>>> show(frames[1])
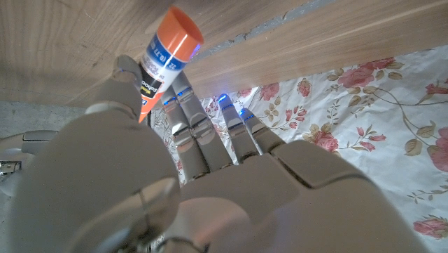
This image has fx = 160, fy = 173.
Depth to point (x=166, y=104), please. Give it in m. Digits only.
0.129
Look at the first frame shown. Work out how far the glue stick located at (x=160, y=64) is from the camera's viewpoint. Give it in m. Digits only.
0.102
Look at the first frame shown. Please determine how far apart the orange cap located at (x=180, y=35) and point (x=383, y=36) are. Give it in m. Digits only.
0.345
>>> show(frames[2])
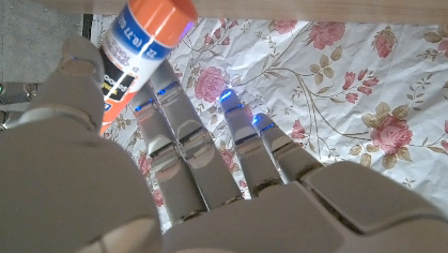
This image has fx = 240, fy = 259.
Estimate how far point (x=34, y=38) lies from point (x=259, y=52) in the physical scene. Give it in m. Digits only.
0.719
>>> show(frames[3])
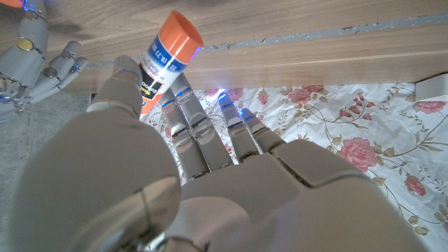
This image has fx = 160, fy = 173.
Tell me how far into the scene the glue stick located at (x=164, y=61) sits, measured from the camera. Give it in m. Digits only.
0.107
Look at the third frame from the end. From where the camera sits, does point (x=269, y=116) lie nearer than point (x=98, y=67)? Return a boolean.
false
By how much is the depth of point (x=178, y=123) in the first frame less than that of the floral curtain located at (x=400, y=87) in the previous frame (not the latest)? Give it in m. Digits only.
0.279
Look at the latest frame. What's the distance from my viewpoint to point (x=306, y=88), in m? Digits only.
0.464
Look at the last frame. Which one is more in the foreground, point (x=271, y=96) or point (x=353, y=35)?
point (x=353, y=35)
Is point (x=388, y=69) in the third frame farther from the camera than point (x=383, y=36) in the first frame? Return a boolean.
true
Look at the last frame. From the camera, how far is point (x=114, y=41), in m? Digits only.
0.282
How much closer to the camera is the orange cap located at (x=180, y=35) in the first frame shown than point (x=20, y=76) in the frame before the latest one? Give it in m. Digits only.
0.664
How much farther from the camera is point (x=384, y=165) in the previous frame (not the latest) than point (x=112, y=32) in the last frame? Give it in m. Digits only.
0.145
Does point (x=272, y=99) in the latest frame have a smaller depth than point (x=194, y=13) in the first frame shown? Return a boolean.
false
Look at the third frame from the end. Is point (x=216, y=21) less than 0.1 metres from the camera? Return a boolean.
false
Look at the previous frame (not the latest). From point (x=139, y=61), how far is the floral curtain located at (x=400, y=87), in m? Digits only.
0.438
